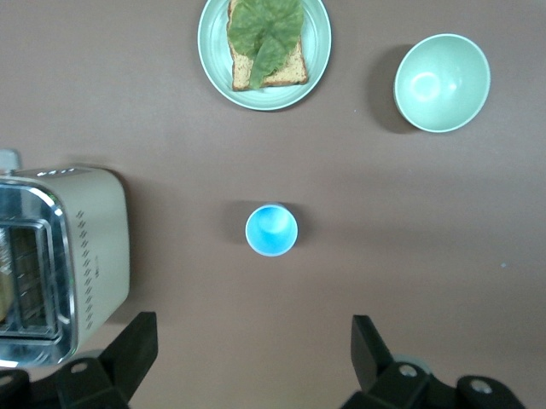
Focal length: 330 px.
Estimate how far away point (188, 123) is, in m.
0.540
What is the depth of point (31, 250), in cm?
43.1
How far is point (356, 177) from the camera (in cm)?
55.4
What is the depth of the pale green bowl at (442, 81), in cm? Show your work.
Physical size ≈ 13.5 cm
Opposite edges: (409, 50), (475, 115)
Size in the image = √((475 − 409)² + (115 − 50)²) = 93 px
Depth = focal length × physical size / size in the image = 330 × 13.5 / 93 = 47.9 cm
